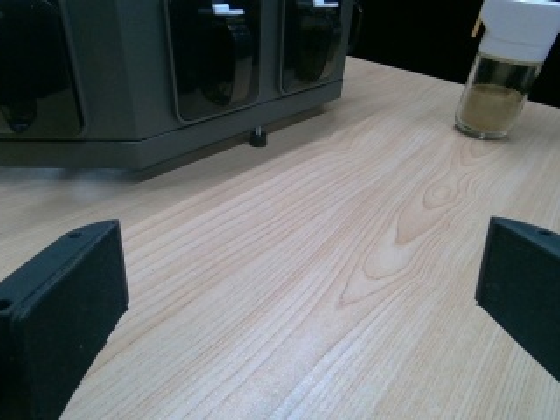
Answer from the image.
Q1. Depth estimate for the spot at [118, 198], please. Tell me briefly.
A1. The depth is 256 millimeters.

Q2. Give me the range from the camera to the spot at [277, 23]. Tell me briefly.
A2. The camera is 316 millimeters from the spot at [277, 23].

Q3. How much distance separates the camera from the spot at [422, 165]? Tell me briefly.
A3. 361 millimeters.

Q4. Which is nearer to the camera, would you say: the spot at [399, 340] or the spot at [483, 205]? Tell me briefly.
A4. The closer one is the spot at [399, 340].

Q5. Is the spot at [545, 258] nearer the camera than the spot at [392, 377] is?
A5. yes

